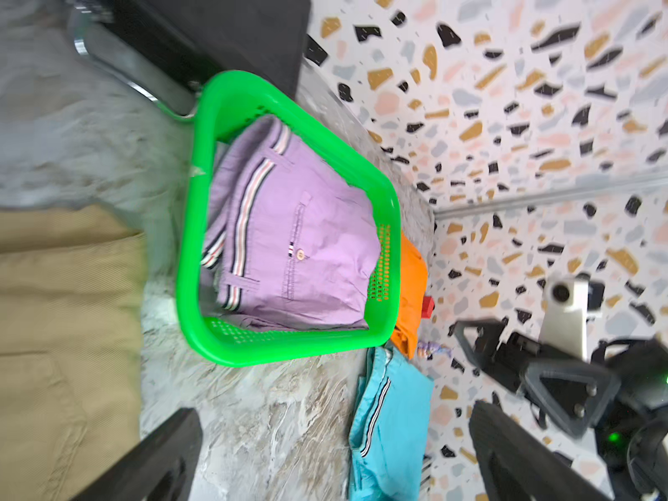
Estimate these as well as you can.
the point at (41, 204) depth (from camera) (centimetres) = 23.4
camera range to the point at (644, 21) (centimetres) = 39.0
the point at (359, 447) camera range (centimetres) = 49.2
which nearer the point at (135, 467) vs the point at (579, 215) = point at (135, 467)
Euclidean the point at (234, 68)–the point at (579, 215) (centimetres) = 89.0
range to the point at (595, 170) (centimetres) = 68.3
the point at (234, 68) depth (from camera) (centimetres) = 30.2
